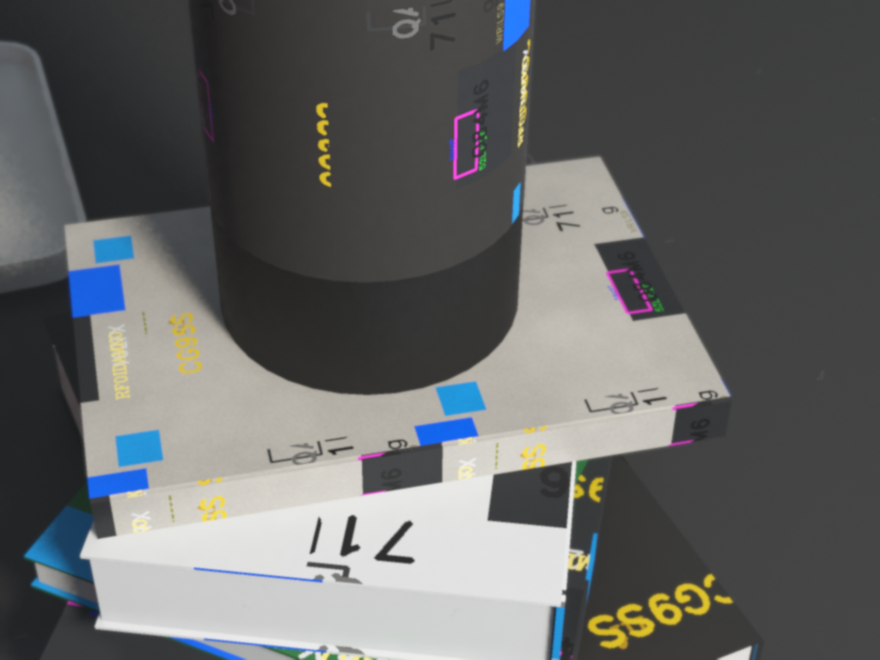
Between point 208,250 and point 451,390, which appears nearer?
point 451,390

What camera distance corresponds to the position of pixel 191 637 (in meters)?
0.42

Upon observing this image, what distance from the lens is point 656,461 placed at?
0.56 m

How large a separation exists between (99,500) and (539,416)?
11.8 cm

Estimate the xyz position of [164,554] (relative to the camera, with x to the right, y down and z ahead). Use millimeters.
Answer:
(-71, 58, 407)

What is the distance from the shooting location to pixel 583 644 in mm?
456

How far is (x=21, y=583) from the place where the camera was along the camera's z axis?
515 mm

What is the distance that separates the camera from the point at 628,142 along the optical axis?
71.4 cm

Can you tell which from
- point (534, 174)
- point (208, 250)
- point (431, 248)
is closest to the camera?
point (431, 248)

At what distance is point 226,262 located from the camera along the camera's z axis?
1.410 feet

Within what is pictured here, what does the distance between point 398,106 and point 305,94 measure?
0.072 ft

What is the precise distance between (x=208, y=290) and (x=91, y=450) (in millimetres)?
71

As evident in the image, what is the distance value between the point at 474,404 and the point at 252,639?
87 mm

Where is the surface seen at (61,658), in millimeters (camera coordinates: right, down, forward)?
(-105, 91, 435)

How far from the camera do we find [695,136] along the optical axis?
0.72 metres

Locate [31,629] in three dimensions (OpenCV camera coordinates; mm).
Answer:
(-130, 95, 501)

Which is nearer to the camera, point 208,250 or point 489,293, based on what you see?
point 489,293

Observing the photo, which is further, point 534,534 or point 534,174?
point 534,174

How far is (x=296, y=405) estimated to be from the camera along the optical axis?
42.9 centimetres

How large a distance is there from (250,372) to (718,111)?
1.198ft

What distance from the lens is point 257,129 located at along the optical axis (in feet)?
1.26

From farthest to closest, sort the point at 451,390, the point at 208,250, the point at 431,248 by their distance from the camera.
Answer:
the point at 208,250, the point at 451,390, the point at 431,248

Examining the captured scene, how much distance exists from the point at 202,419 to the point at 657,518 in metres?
0.15
